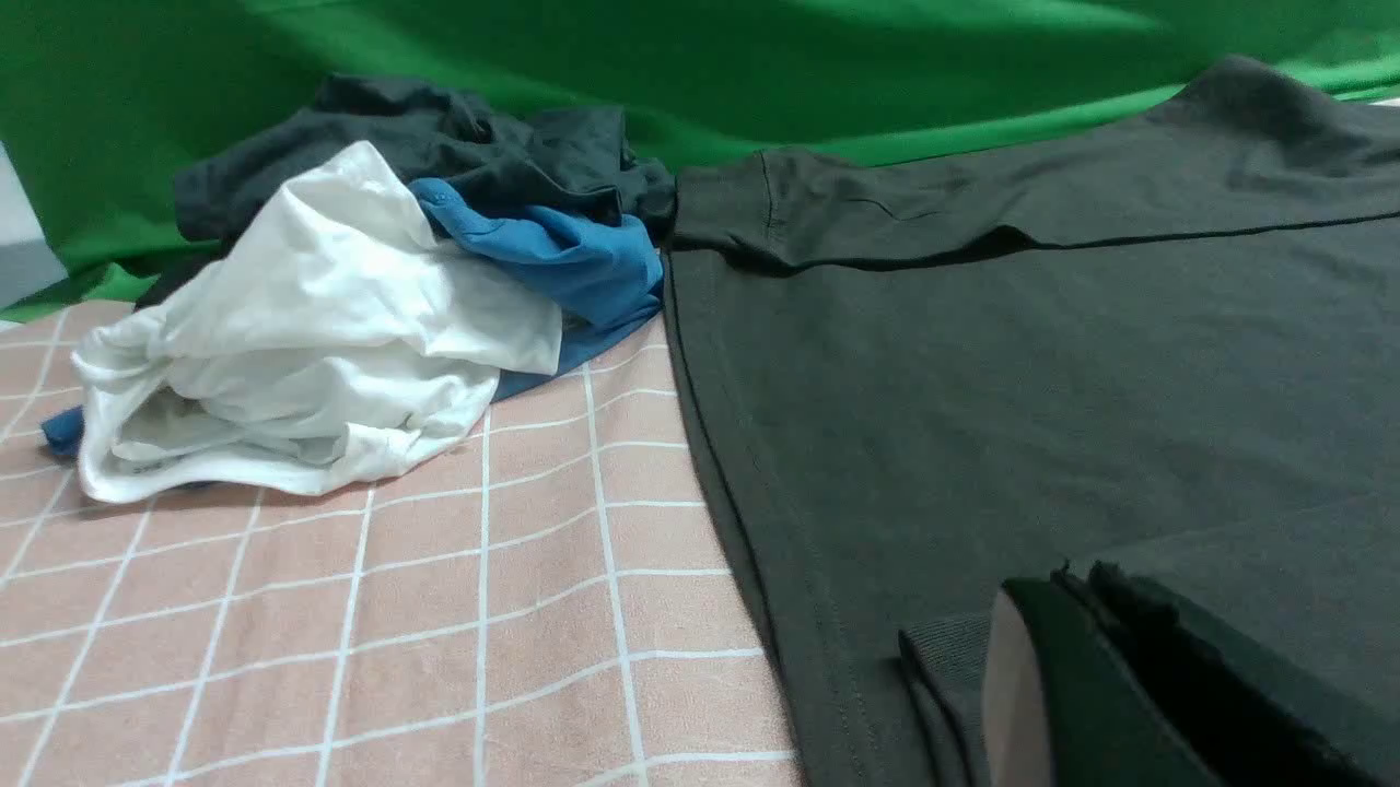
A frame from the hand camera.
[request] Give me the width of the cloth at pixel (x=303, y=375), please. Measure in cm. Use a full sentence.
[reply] The cloth at pixel (x=303, y=375) measures 11.4 cm across.
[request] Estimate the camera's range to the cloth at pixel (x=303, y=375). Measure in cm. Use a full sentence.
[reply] The camera sees the cloth at pixel (x=303, y=375) at a depth of 41.6 cm.
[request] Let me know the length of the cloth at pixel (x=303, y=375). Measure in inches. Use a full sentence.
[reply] The estimate for the length of the cloth at pixel (x=303, y=375) is 7.0 in.
